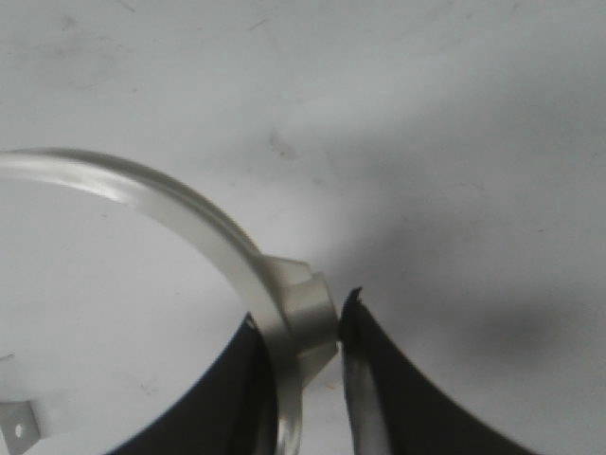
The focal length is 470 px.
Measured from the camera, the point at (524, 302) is 8 inches away.
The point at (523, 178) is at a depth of 8 inches.
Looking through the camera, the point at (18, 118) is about 9 inches away.
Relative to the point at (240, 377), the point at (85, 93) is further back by 6 inches.
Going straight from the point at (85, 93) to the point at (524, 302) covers 9 inches.
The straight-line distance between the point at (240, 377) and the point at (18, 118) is 8 inches.
